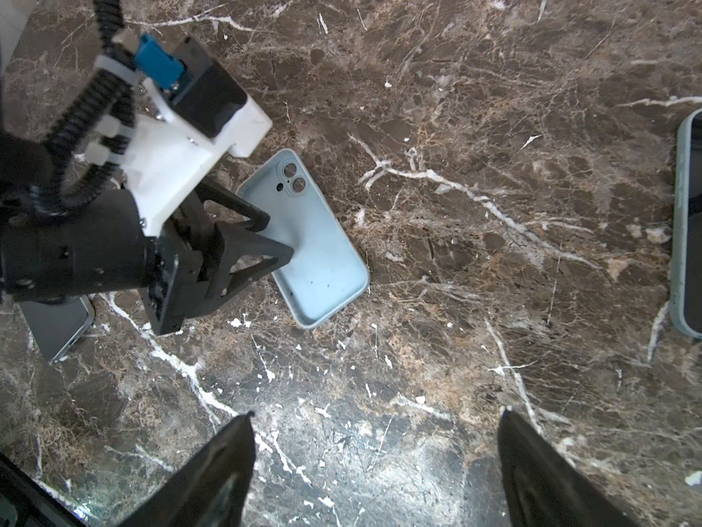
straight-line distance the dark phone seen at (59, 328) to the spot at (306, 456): 30 centimeters
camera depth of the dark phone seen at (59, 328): 35 centimeters
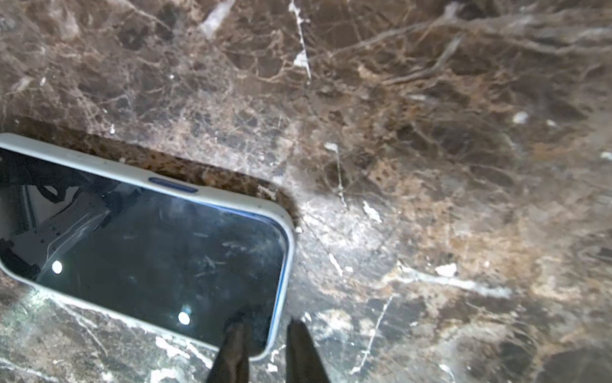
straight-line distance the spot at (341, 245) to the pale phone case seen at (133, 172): 9 centimeters
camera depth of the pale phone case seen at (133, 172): 13 centimeters
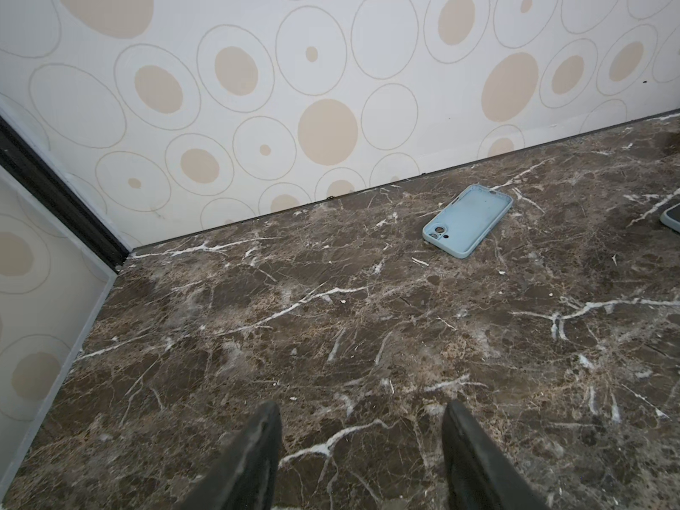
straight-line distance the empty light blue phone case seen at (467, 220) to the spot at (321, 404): 31 centimeters
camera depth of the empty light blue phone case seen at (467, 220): 42 centimeters
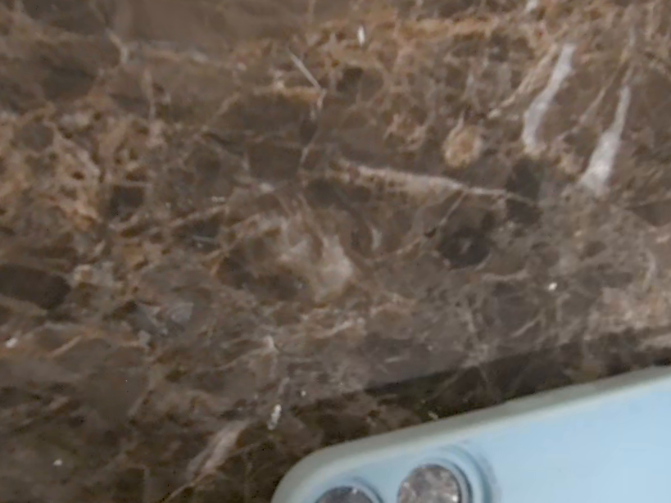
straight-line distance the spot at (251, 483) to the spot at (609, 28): 12 centimeters
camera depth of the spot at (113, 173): 10 centimeters
